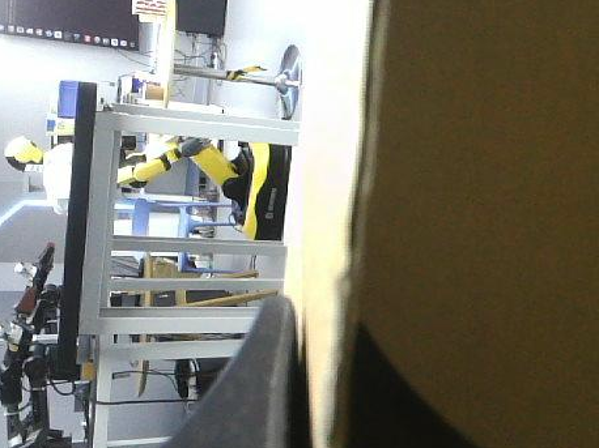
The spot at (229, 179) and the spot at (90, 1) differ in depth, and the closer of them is the spot at (229, 179).
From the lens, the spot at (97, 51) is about 5.15 metres away.
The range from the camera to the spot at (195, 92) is 5.16 metres.
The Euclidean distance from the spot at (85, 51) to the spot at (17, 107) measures 0.69 metres.
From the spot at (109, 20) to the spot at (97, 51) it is 0.27 metres.
